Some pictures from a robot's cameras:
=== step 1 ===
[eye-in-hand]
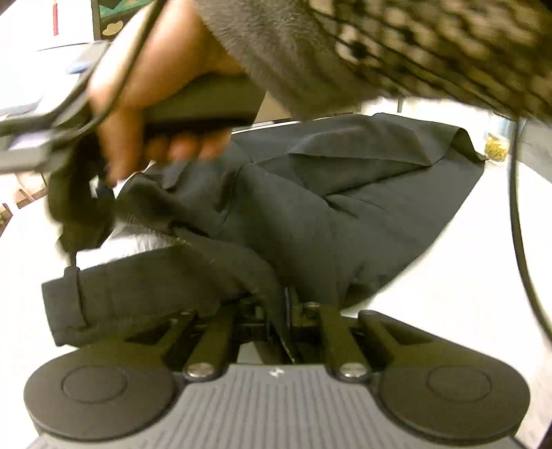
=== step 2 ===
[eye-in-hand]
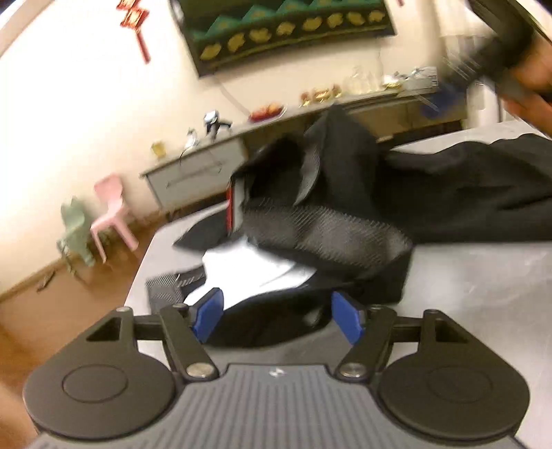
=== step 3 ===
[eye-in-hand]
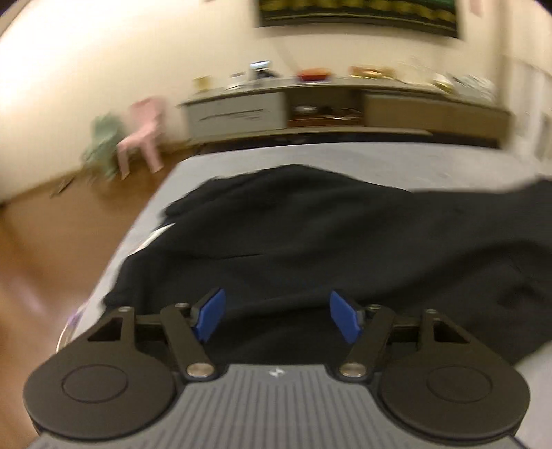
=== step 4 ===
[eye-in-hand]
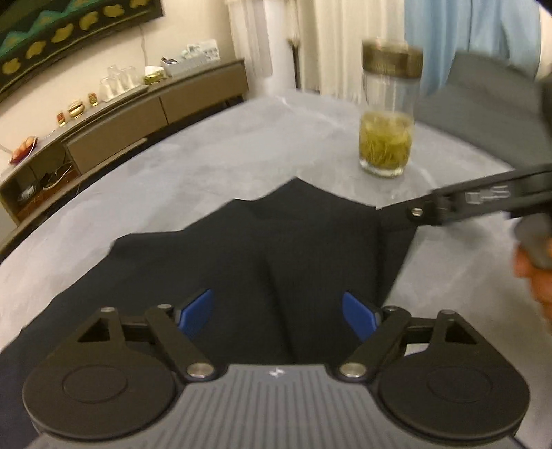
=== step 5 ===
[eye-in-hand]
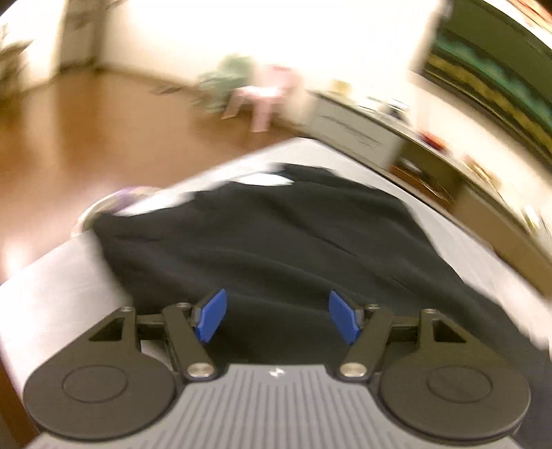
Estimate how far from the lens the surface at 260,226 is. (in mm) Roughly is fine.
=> Roughly 292 mm
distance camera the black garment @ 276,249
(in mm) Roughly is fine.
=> Roughly 272 mm
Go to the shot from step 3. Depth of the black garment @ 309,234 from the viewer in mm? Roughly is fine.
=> Roughly 286 mm
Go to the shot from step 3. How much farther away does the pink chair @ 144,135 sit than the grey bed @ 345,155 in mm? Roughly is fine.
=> Roughly 1082 mm
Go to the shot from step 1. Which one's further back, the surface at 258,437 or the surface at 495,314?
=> The surface at 495,314
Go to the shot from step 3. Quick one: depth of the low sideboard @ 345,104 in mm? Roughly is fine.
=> Roughly 1503 mm
